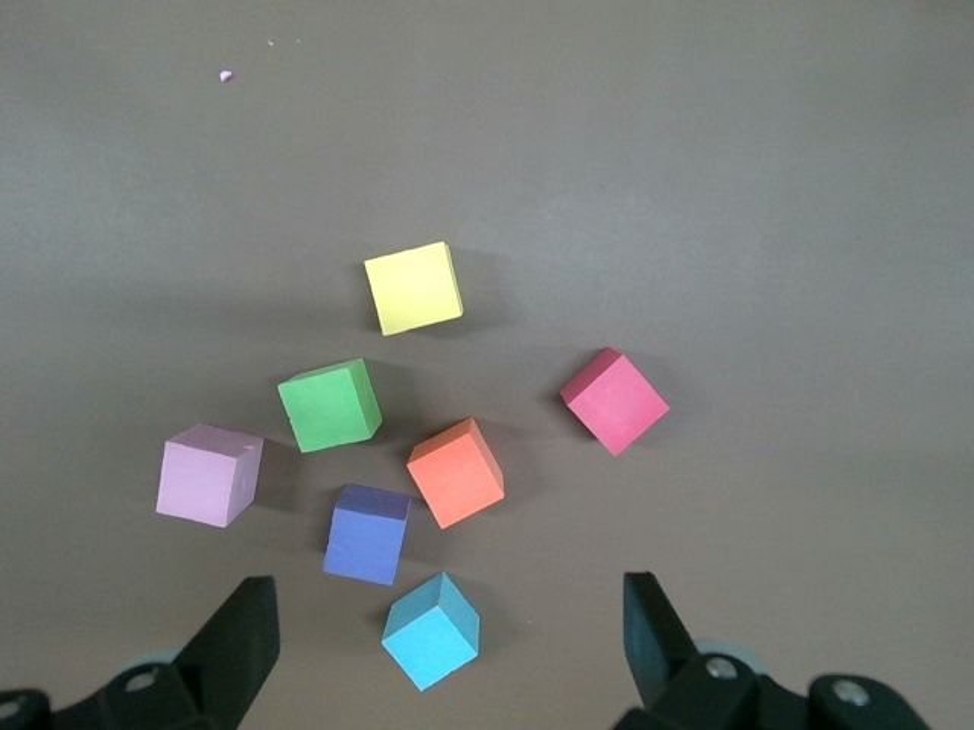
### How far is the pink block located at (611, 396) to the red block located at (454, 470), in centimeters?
13.9 centimeters

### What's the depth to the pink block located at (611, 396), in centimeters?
46.8 centimeters

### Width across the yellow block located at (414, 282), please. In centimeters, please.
6.4 centimeters

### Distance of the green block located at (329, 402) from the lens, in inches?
18.4 inches

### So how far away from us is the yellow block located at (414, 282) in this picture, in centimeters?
45.7 centimeters

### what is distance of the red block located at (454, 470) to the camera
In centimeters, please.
47.6 centimeters

